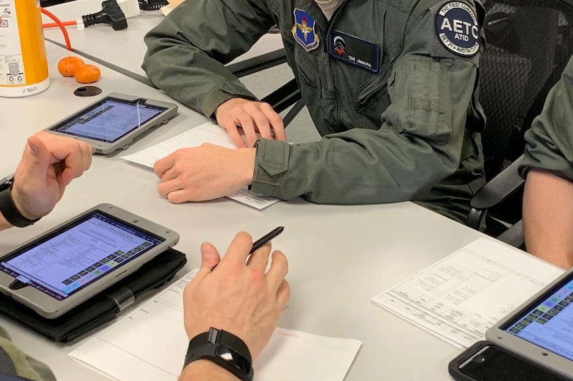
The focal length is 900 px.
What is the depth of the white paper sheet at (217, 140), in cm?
167.8
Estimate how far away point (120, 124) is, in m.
1.744
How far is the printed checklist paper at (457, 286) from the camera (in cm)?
124.9
